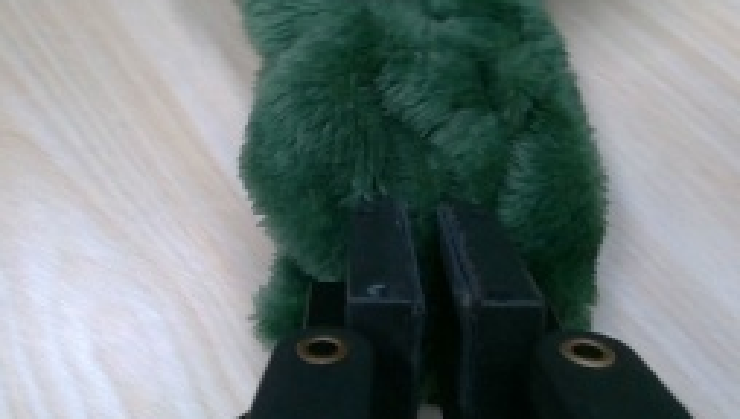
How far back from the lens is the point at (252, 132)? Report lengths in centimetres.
It's about 9.5 centimetres away.
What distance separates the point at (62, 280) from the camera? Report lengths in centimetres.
Roughly 12.6 centimetres.
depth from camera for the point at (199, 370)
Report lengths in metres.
Maybe 0.117 metres.
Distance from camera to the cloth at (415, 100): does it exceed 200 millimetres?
No.
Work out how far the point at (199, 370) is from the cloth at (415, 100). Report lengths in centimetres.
Just about 6.4 centimetres.
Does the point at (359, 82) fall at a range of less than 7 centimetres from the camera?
No.
